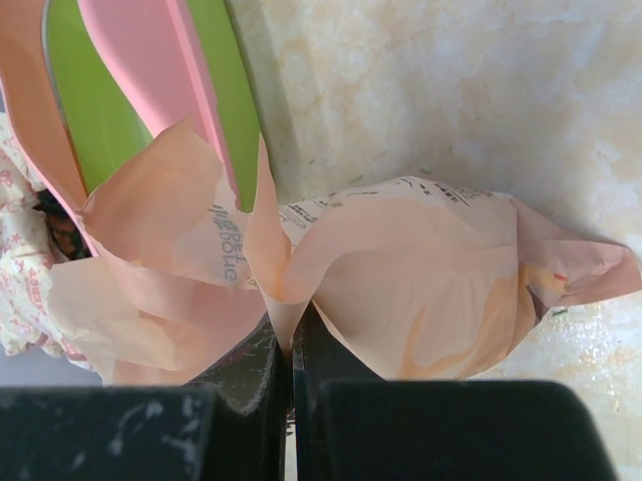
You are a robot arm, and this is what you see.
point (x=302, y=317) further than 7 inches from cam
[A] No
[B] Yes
A
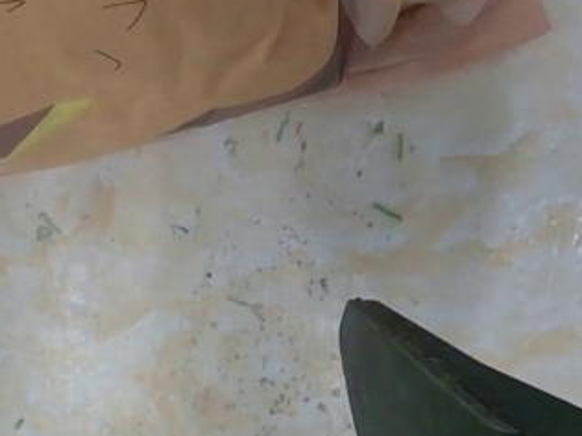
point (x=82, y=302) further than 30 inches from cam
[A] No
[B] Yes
A
